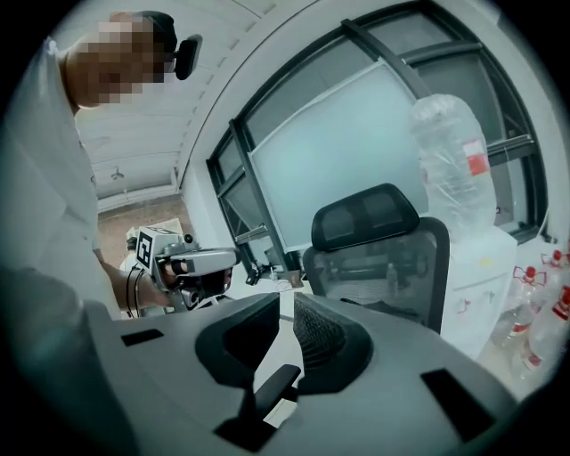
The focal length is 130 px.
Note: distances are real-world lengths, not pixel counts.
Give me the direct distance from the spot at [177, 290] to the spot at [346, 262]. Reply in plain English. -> The real-world distance between the spot at [177, 290] and the spot at [346, 262] is approximately 49.2 centimeters.
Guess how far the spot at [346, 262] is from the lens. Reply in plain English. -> The spot at [346, 262] has a depth from the camera of 45.3 centimeters.
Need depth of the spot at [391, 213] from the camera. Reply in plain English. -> The spot at [391, 213] is at a depth of 33.6 centimeters.
